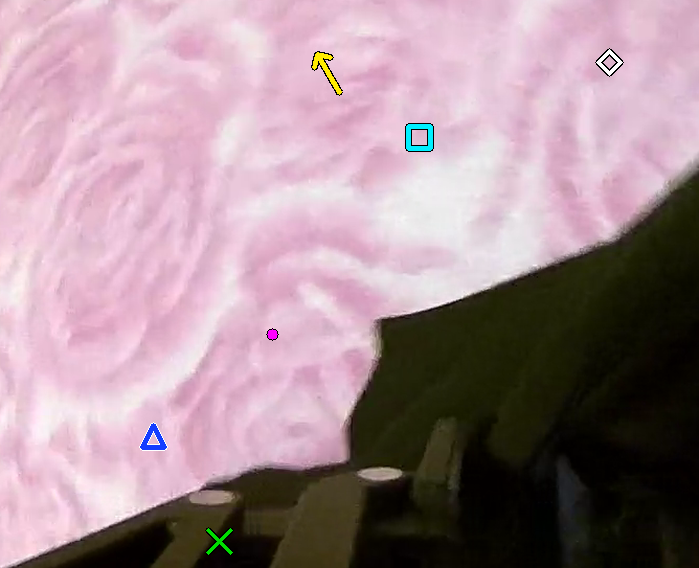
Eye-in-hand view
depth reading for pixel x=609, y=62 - 21.4 centimeters.
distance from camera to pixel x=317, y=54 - 27.0 centimeters.
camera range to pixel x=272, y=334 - 25.7 centimeters.
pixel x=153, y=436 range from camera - 27.4 centimeters.
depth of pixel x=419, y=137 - 24.3 centimeters.
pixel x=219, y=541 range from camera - 9.0 centimeters.
